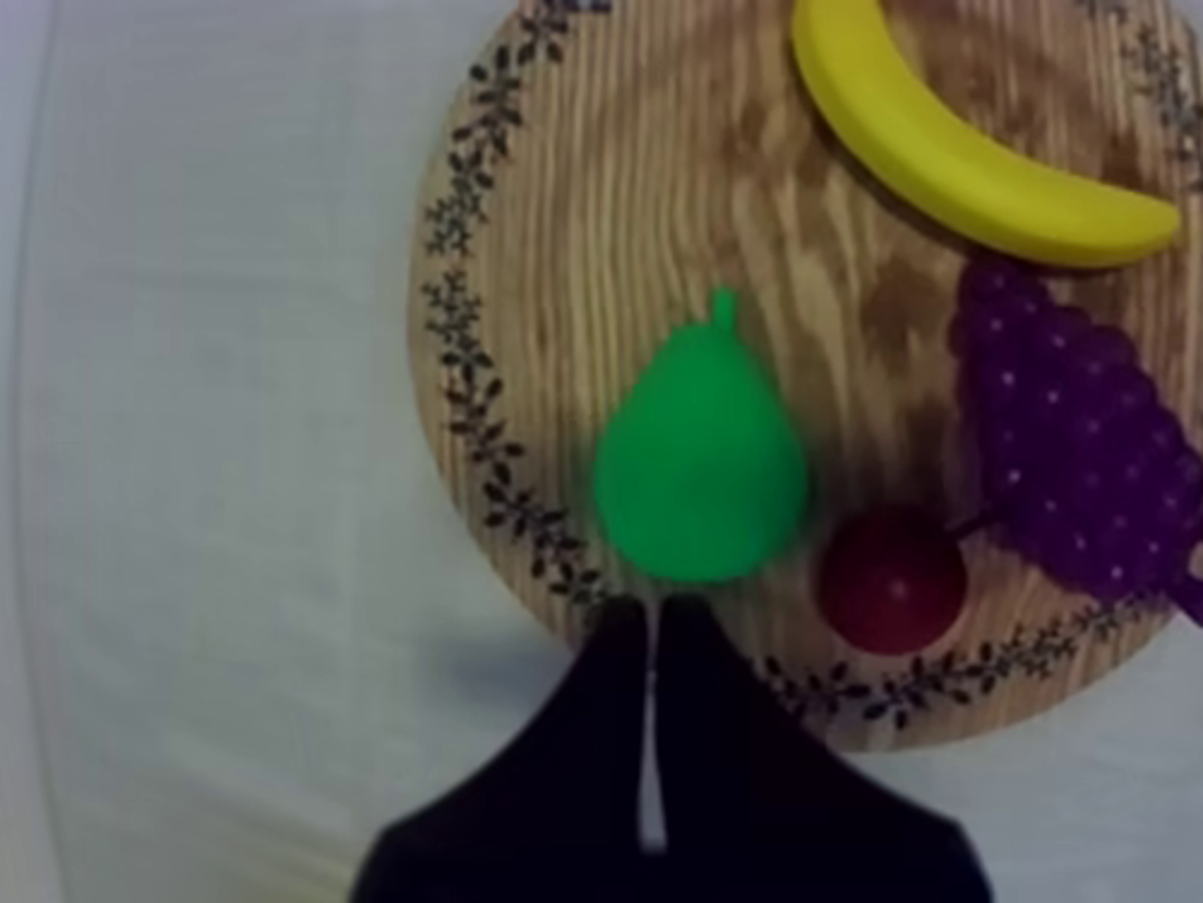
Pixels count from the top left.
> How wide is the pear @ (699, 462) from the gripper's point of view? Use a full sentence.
The real width of the pear @ (699, 462) is roughly 2.7 inches.
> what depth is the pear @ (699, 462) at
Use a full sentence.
The range from the camera to the pear @ (699, 462) is 11.2 inches.
